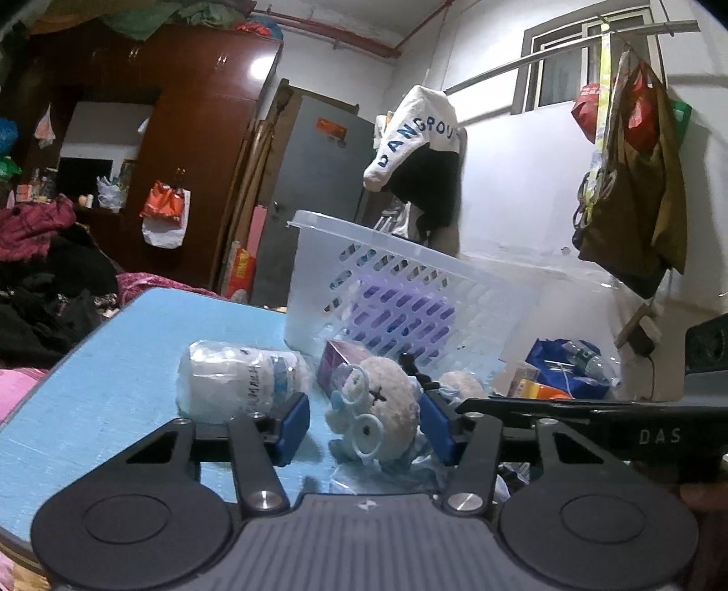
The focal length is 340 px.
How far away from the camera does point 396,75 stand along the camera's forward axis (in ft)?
8.253

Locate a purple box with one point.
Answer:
(337,360)

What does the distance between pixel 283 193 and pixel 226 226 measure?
1.766ft

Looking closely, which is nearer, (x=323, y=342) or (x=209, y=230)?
(x=323, y=342)

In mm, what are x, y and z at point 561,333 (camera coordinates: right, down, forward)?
(593, 31, 888)

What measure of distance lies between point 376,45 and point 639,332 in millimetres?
3263

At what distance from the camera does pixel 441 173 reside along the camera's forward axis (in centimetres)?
145.2

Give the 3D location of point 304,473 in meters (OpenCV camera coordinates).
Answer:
(-0.030, 0.076, 0.158)

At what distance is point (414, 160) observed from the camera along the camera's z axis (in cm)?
136.2

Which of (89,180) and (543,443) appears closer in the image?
(543,443)

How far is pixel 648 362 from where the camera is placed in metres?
0.600

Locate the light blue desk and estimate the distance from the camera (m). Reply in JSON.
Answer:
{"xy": [114, 359], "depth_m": 0.187}

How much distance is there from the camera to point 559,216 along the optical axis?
0.944 m

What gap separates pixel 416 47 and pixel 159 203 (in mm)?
2447

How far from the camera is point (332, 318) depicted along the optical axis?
0.313 meters

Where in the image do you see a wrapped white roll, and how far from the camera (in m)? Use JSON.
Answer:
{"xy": [237, 380], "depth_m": 0.161}

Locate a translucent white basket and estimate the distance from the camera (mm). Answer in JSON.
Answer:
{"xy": [410, 300], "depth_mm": 317}

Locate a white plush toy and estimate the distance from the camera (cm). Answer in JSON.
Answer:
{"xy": [380, 405], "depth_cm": 14.4}

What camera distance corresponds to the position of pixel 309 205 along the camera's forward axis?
2.665 meters

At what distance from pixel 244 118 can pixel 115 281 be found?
1633 millimetres

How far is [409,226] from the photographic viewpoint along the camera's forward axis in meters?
1.596
